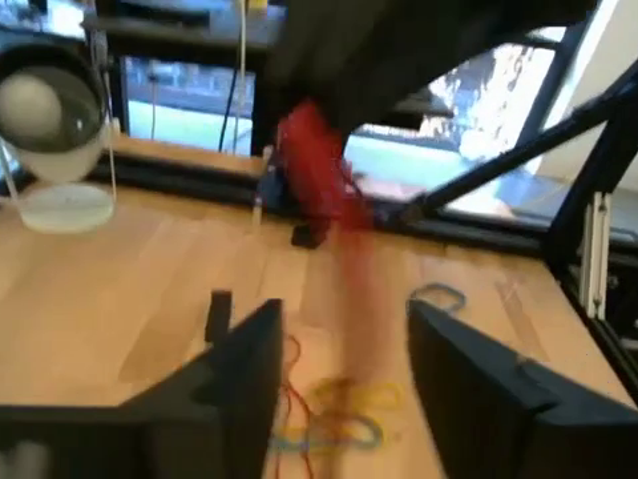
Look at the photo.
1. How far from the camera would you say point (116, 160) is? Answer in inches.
approximately 24.3 in
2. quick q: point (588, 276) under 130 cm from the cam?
yes
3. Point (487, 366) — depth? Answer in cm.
approximately 7.1 cm
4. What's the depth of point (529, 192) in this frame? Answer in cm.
approximately 279.8 cm
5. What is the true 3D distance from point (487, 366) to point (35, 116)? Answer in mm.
approximately 460 mm
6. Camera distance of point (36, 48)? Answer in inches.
approximately 15.6 in
